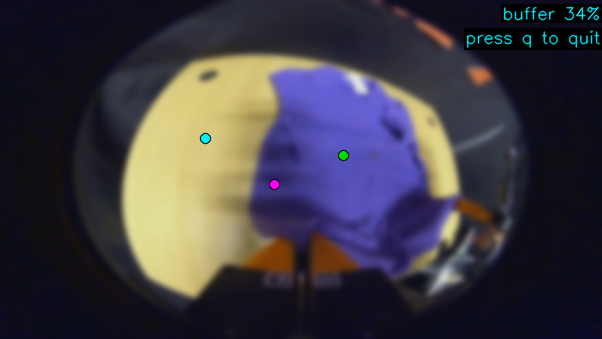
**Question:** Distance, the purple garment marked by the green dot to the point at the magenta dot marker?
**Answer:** 0.149m.

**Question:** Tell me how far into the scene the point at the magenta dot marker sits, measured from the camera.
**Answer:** 0.256m.

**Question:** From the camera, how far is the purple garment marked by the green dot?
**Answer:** 0.293m.

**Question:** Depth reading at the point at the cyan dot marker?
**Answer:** 0.259m.

